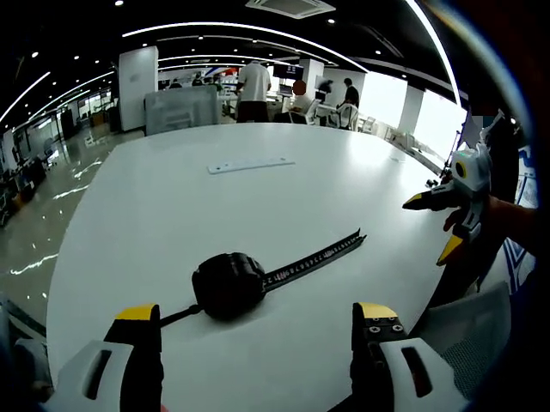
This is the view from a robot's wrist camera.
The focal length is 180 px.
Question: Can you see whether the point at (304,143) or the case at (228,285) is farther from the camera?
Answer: the point at (304,143)

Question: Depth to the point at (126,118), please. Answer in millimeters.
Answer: around 3362 mm

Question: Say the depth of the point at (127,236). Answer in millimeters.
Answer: around 288 mm

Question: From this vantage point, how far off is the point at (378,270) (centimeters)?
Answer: around 29.3 cm

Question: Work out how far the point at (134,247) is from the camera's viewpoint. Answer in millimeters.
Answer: around 273 mm

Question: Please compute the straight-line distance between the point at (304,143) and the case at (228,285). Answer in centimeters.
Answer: around 77.7 cm

